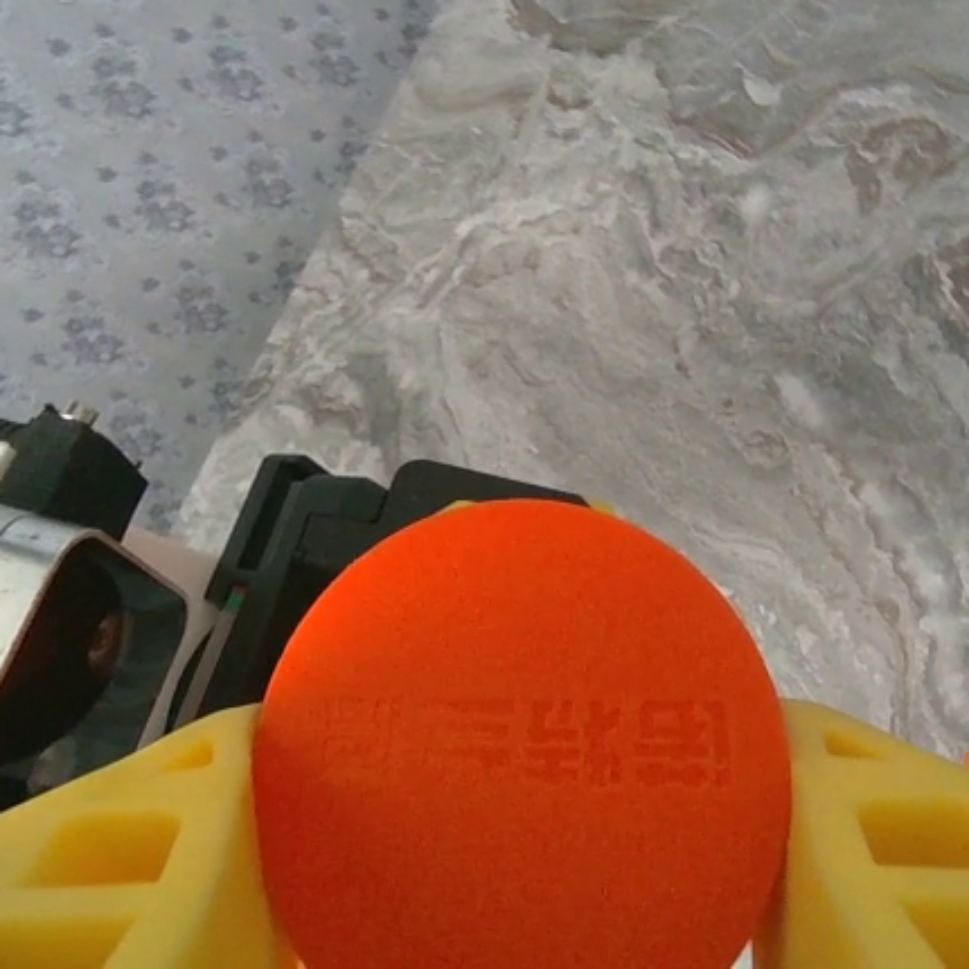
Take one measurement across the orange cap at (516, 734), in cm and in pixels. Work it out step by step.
Physical span ~ 4.7 cm
Endpoints: (258, 734), (785, 734)
Span in the image = 785 - 258 = 527 px
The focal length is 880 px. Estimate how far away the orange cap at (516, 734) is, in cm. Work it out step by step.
Distance from the camera = focal length * physical span / span in the image = 880 * 4.7 / 527 = 7.8 cm
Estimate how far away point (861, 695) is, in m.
0.327
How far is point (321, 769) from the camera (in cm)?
7.7
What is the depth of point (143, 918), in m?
0.062
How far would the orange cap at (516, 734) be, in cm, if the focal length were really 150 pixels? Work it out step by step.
Distance from the camera = focal length * physical span / span in the image = 150 * 4.7 / 527 = 1.3 cm
